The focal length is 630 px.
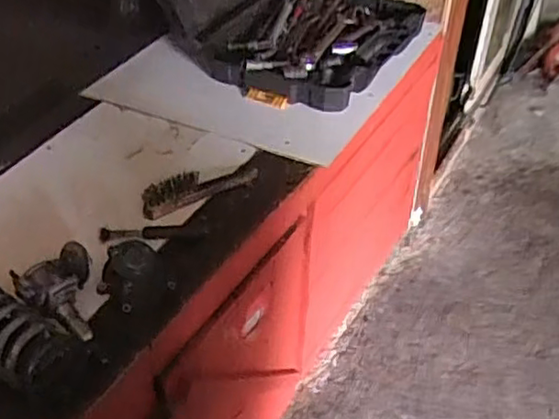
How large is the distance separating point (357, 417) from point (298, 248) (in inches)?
20.69

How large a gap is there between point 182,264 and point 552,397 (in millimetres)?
1069

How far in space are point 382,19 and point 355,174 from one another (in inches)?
13.08

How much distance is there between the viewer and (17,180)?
1026 millimetres

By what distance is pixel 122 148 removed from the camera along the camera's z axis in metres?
1.138

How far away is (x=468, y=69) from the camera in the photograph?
2160 millimetres

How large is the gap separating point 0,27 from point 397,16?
81.7 centimetres

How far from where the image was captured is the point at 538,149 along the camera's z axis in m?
2.250

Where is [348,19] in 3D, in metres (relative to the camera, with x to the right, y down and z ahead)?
(0.142, -0.401, 1.407)

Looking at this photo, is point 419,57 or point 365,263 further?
point 365,263

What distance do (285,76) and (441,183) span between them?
0.966 meters

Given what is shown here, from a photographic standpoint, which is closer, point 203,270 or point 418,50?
point 203,270

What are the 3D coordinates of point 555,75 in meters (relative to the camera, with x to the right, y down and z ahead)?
(1.008, -0.486, 2.511)

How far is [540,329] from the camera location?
5.533 ft

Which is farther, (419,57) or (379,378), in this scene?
(379,378)

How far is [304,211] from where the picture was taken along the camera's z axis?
3.758 ft

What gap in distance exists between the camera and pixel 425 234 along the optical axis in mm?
1899

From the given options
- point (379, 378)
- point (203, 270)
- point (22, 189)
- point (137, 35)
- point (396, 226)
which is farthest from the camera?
point (396, 226)

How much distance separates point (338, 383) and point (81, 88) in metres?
0.907

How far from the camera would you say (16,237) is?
969 mm

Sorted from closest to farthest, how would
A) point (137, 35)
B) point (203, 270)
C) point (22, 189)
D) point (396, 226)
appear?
point (203, 270) < point (22, 189) < point (137, 35) < point (396, 226)

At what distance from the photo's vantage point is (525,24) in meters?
2.540

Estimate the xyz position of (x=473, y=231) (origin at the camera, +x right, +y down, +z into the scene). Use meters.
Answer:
(0.572, 0.070, 1.959)
